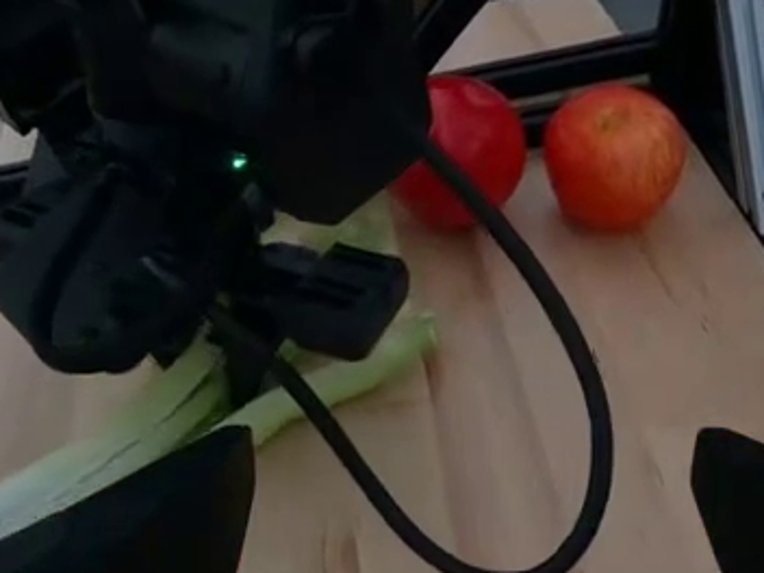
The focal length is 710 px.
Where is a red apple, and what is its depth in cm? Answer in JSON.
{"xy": [615, 133], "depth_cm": 36.0}
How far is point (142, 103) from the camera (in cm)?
23.1
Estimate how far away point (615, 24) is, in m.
0.529
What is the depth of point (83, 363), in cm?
22.4
